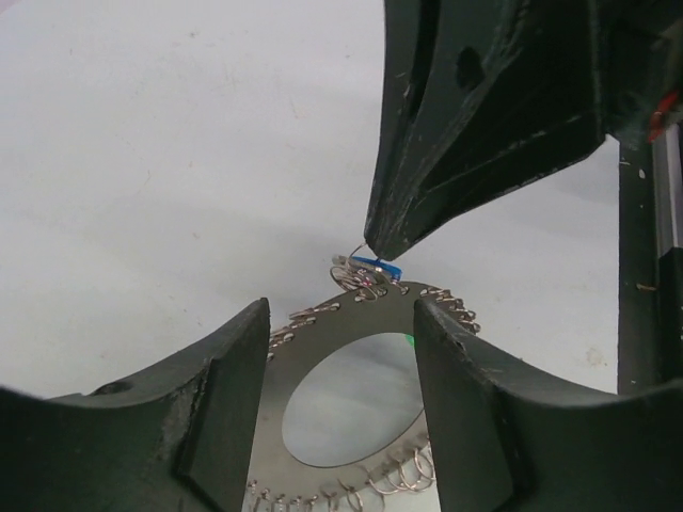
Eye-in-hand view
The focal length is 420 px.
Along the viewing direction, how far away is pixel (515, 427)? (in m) Relative to the camera, pixel (515, 427) sits at a depth of 0.063m.
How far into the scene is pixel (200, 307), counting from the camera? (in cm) Pixel (200, 307) lies at roughly 30.2cm from the camera.
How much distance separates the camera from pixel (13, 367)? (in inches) The camera sees pixel (13, 367) at a depth of 11.0in.
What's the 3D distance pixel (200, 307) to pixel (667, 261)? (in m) The segment joining pixel (200, 307) and pixel (667, 261) has a length of 0.365m.
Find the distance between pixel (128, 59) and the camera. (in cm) In camera coordinates, pixel (128, 59) has a depth of 44.6cm.
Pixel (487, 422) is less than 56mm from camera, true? no
